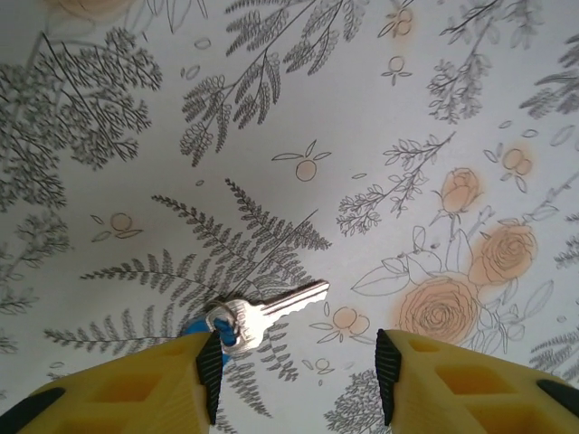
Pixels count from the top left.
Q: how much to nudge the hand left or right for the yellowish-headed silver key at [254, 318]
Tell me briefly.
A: Looks like 1.8 cm to the left.
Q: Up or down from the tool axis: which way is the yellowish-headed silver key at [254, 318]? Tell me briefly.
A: Shift down.
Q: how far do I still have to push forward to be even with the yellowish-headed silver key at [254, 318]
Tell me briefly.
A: About 4.5 cm along the axis.
